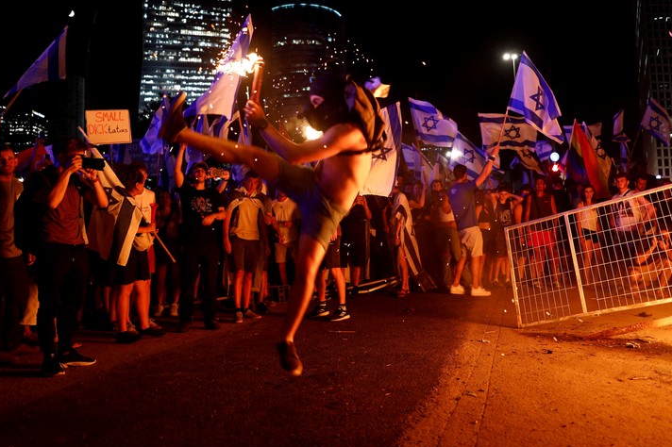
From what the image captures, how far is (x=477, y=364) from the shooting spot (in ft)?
17.7

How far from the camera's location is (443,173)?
15.3 meters

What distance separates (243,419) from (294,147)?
2.06 meters

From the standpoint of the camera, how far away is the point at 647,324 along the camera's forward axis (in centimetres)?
655

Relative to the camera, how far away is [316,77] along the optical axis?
12.9ft

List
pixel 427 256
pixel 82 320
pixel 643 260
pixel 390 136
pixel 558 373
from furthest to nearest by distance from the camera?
pixel 427 256 > pixel 390 136 > pixel 82 320 > pixel 643 260 > pixel 558 373

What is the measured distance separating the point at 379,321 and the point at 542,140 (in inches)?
562

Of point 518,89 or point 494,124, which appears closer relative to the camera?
point 518,89

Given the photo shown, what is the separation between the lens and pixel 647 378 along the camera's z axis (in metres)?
4.77

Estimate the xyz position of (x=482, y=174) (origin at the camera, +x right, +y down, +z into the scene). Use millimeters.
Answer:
(2470, -818, 8597)

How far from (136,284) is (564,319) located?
19.0 feet

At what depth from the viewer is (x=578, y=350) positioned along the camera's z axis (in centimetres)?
592

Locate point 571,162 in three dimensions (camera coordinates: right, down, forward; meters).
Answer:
(6.15, -1.59, 13.23)

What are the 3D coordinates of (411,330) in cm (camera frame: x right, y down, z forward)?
(104, 148, 721)

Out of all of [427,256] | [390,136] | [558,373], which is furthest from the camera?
[427,256]

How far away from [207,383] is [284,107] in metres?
73.2

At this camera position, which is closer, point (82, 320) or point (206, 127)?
point (82, 320)

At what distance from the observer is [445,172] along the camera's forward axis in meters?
15.4

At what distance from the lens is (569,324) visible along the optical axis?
24.1ft

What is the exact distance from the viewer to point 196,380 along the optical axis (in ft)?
16.5

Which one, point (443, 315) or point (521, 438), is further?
point (443, 315)

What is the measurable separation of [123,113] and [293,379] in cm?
605

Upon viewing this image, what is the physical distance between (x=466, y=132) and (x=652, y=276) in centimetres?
2870
